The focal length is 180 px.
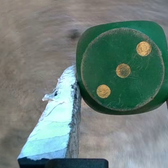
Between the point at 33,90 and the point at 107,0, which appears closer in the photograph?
the point at 107,0

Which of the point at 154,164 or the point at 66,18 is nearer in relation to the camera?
the point at 66,18

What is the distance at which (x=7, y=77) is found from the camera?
299mm

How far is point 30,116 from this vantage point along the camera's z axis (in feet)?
1.06

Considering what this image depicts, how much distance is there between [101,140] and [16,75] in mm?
171

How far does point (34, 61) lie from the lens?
0.28 m

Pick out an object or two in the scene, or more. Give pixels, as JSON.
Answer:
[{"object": "dark green die", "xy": [122, 67]}]

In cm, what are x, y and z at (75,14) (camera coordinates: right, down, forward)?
(-1.0, -8.8, 23.3)

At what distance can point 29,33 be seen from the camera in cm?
25.9

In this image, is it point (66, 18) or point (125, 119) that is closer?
point (66, 18)

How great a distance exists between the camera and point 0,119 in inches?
13.42

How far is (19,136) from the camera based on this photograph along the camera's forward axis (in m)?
0.35

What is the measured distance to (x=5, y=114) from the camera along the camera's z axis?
333 mm

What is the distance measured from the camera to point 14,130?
344 millimetres

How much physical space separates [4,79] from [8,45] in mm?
57

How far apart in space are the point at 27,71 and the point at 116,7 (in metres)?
0.16

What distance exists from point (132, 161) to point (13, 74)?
243mm

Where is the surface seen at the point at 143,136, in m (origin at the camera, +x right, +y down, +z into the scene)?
(0.096, 0.085, 0.284)
